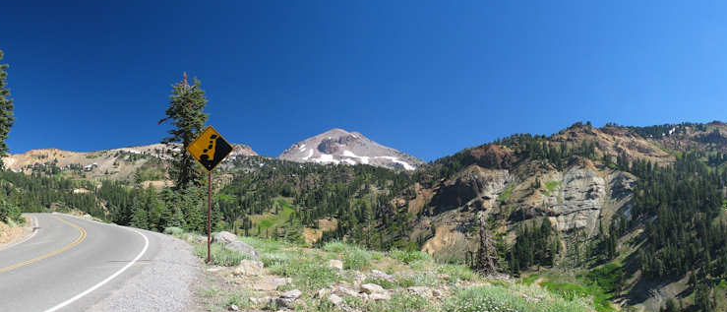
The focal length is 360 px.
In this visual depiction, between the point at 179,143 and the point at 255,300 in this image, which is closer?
the point at 255,300

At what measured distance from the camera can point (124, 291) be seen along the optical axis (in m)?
7.83

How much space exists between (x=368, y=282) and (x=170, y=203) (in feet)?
96.8

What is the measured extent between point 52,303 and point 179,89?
29995 mm

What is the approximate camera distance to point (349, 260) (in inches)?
507

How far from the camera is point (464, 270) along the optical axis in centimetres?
1267

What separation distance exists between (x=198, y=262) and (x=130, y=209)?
5678 cm

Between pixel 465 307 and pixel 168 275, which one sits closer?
pixel 465 307

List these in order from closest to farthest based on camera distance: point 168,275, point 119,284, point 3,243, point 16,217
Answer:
point 119,284 < point 168,275 < point 3,243 < point 16,217

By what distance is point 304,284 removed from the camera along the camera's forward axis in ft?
29.2

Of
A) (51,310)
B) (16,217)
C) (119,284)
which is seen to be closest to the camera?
(51,310)

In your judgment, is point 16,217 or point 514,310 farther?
point 16,217

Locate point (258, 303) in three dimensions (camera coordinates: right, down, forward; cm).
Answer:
(-233, 322, 764)

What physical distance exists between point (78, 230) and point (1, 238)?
19.7 feet

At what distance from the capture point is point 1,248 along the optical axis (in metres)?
16.4

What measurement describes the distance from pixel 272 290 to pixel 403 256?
7163 millimetres

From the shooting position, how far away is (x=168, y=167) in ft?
109

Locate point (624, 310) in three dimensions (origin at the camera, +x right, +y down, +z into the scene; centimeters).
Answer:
(466, 281, 709)

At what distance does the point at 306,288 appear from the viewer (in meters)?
8.60

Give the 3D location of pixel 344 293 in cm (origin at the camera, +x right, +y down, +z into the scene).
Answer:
(-47, 315, 824)

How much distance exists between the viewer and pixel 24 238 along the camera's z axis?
2114 centimetres

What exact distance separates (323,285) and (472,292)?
11.4ft

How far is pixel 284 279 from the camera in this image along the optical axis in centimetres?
1018
